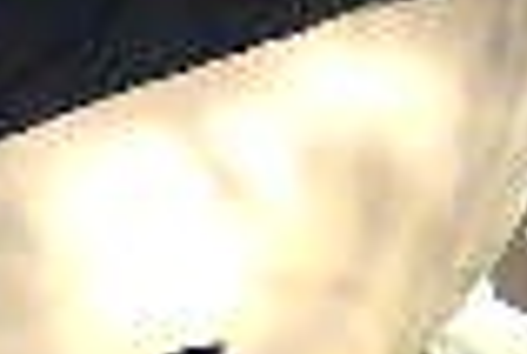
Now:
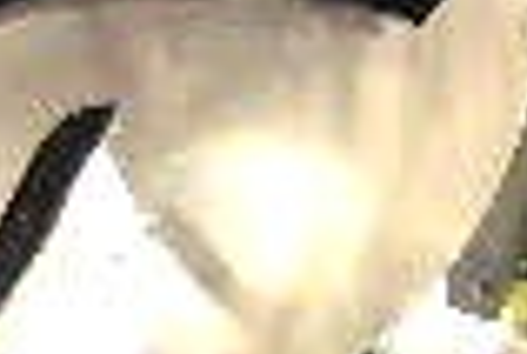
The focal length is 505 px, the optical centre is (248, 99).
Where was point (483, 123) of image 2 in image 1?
[521, 115]
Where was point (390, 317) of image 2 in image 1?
out of view
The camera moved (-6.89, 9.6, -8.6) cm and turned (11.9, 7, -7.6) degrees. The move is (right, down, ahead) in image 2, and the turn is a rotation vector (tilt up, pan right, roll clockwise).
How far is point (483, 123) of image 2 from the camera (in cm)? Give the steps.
Same point in image 1: (521, 115)
Lens distortion: too large to triangulate
Depth ≈ 47.8 cm
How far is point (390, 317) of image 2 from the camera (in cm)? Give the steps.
Same point in image 1: out of view, so can't triangulate
Depth ≈ 40.8 cm
